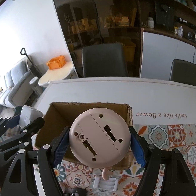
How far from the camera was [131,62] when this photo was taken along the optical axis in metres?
1.052

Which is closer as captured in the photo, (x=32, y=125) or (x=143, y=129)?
(x=32, y=125)

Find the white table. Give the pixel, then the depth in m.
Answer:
(112, 92), 0.465 m

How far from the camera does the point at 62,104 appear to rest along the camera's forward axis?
0.254 meters

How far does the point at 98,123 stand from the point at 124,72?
0.781 meters

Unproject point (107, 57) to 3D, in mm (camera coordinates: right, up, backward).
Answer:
(82, 357, -752)

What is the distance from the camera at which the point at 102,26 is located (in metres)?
0.774

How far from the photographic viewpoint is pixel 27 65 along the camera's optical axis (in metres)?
1.451

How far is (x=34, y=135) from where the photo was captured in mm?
365

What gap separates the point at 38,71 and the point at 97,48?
4.727ft

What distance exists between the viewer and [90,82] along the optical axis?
552 mm

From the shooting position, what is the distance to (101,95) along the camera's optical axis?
18.12 inches

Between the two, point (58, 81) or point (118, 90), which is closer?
point (118, 90)

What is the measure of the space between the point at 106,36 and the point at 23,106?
1041 millimetres

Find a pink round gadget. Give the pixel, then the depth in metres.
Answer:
[99, 138], 0.086 metres

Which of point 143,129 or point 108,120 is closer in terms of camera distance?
point 108,120

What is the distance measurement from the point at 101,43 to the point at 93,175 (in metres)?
1.108

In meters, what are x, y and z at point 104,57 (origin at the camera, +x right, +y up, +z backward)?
(0.058, 0.355, -0.759)

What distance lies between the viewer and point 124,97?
0.426 meters
